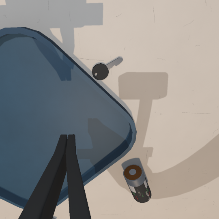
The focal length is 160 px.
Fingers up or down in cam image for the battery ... down
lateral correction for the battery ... right
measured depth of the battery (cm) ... 26.4
